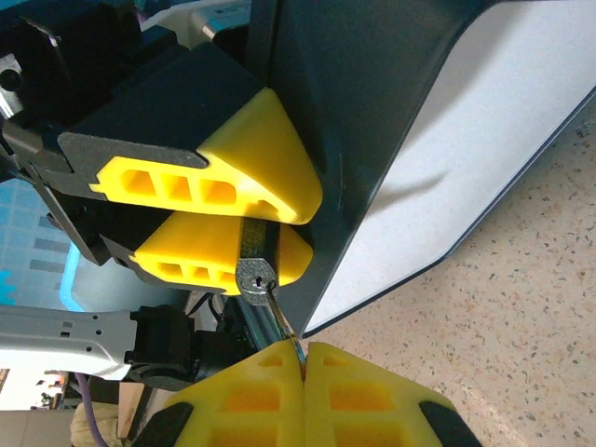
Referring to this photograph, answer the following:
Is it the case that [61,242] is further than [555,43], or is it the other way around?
[61,242]

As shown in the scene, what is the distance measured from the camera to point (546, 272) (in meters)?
0.197

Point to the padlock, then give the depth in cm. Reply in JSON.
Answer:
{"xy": [255, 275], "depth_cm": 11.2}

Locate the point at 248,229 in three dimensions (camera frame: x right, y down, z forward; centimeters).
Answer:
(-1.6, 0.1, 11.4)

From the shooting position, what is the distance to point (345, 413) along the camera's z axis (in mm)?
60

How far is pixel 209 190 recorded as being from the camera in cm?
10.7

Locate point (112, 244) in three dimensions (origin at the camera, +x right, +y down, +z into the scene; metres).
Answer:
(-0.071, 0.007, 0.138)

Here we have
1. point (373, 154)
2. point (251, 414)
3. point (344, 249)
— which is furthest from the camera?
point (344, 249)

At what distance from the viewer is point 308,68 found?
0.339ft

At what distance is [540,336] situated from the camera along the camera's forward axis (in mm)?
193

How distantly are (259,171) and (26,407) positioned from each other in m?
6.521

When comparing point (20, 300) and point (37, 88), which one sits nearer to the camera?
point (37, 88)

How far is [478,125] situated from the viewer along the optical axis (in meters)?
0.113

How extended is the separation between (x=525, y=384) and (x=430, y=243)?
3.63 inches

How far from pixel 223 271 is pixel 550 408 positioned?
0.583ft

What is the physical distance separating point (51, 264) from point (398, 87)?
752mm

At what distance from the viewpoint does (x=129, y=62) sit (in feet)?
0.405

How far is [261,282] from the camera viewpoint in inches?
4.53

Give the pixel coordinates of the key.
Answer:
(285, 328)
